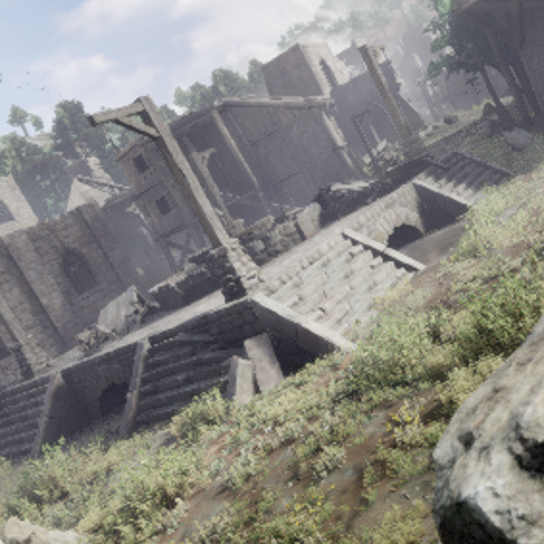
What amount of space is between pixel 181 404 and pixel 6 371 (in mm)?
24378

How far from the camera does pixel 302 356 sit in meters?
12.7

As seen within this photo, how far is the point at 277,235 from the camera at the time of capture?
60.5 ft

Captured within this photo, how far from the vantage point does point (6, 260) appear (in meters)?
37.8

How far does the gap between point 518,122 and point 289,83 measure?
23.3 metres

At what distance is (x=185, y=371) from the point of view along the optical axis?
1418 cm

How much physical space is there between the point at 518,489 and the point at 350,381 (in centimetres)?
733

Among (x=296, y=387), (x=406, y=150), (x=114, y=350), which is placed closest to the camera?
(x=296, y=387)

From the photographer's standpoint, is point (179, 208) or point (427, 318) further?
point (179, 208)

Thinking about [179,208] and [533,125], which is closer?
[533,125]

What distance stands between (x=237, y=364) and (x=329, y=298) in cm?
244

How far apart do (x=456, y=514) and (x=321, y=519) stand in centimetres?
434

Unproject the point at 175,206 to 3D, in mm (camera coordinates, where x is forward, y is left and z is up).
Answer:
(38986, 5556, 4091)

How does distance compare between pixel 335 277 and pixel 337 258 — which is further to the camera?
pixel 337 258

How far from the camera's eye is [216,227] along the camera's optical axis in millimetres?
13940

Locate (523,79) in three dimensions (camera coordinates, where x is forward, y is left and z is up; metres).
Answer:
(30.78, -13.58, 10.42)

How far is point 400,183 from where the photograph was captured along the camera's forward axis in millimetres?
20372

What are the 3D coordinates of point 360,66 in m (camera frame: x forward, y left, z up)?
(66.10, -9.84, 22.87)

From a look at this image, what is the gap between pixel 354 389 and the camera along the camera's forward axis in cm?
980

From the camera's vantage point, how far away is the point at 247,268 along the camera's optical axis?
14001 mm

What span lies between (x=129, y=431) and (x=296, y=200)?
84.9ft

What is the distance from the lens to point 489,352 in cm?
816

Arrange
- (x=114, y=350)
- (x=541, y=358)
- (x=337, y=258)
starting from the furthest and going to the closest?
(x=114, y=350)
(x=337, y=258)
(x=541, y=358)
